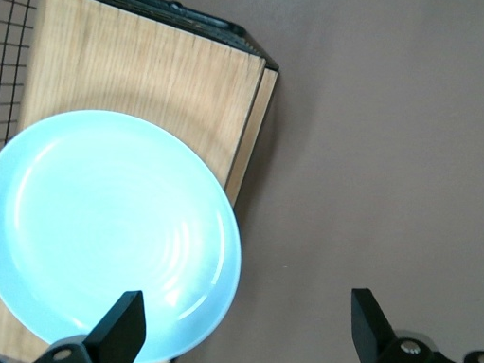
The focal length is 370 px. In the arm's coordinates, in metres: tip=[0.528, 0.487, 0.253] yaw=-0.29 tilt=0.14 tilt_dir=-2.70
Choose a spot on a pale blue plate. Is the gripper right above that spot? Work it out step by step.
Pale blue plate: pixel (98, 207)
Spot straight below the gripper: (283, 170)
Gap right in the image ≈ -0.123 m
Gap up in the image ≈ 0.009 m (measured in the arm's xy plane; from this camera angle, the point appears below the landing spot)
Image right, in the arm's axes = (cos(yaw), sin(yaw)) = (cos(-0.29), sin(-0.29)) = (0.958, -0.286)
Image up, in the arm's axes = (-sin(yaw), cos(yaw)) = (0.286, 0.958)
Move = gap right × image right + gap up × image up = -0.123 × (0.958, -0.286) + 0.009 × (0.286, 0.958) = (-0.115, 0.044) m
New position = tip + move = (0.528, 0.487) + (-0.115, 0.044) = (0.413, 0.531) m
Distance to move = √((-0.115)² + 0.044²) = 0.123 m
Lined up (within 0.02 m)? 0.123 ≥ 0.02, so no
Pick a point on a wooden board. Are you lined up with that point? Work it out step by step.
Wooden board: pixel (100, 57)
Spot straight below the gripper: (283, 170)
Gap right in the image ≈ -0.111 m
Gap up in the image ≈ 0.112 m
Image right, in the arm's axes = (cos(yaw), sin(yaw)) = (cos(-0.29), sin(-0.29)) = (0.958, -0.286)
Image up, in the arm's axes = (-sin(yaw), cos(yaw)) = (0.286, 0.958)
Move = gap right × image right + gap up × image up = -0.111 × (0.958, -0.286) + 0.112 × (0.286, 0.958) = (-0.074, 0.139) m
New position = tip + move = (0.528, 0.487) + (-0.074, 0.139) = (0.454, 0.626) m
Distance to move = √((-0.074)² + 0.139²) = 0.157 m
Lined up (within 0.02 m)? 0.157 ≥ 0.02, so no
